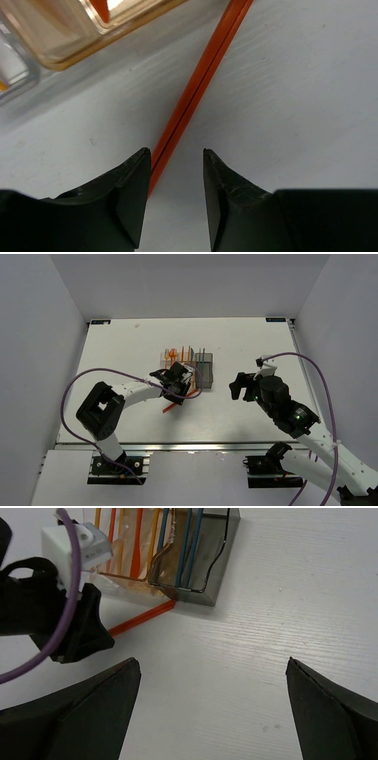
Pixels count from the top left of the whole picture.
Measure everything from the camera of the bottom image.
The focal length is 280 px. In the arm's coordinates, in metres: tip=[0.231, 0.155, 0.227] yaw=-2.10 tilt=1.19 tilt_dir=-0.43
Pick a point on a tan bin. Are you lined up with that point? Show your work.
Tan bin: at (143, 547)
Going straight down, the gripper lands at: (257, 696)
Error right in the image ≈ -0.165 m
Error up in the image ≈ 0.222 m
Image right, in the arm's axes = (cos(yaw), sin(yaw)) = (cos(-2.10), sin(-2.10)) = (-0.505, -0.863)
Image up, in the arm's axes = (-sin(yaw), cos(yaw)) = (0.863, -0.505)
Move = error right × image right + error up × image up = -0.165 × (-0.505, -0.863) + 0.222 × (0.863, -0.505) = (0.275, 0.030) m
Target = tip + move = (0.231, 0.155) + (0.275, 0.030) = (0.506, 0.185) m
Length of the move = √(0.275² + 0.030²) = 0.277 m
Lined up (within 0.02 m)? 0.277 ≥ 0.02, so no
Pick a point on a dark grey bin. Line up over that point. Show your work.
Dark grey bin: at (213, 547)
Going straight down, the gripper lands at: (257, 696)
Error right in the image ≈ -0.059 m
Error up in the image ≈ 0.219 m
Image right, in the arm's axes = (cos(yaw), sin(yaw)) = (cos(-2.10), sin(-2.10)) = (-0.505, -0.863)
Image up, in the arm's axes = (-sin(yaw), cos(yaw)) = (0.863, -0.505)
Move = error right × image right + error up × image up = -0.059 × (-0.505, -0.863) + 0.219 × (0.863, -0.505) = (0.219, -0.060) m
Target = tip + move = (0.231, 0.155) + (0.219, -0.060) = (0.450, 0.095) m
Length of the move = √(0.219² + (-0.060)²) = 0.227 m
Lined up before moving (within 0.02 m)? 0.227 ≥ 0.02, so no
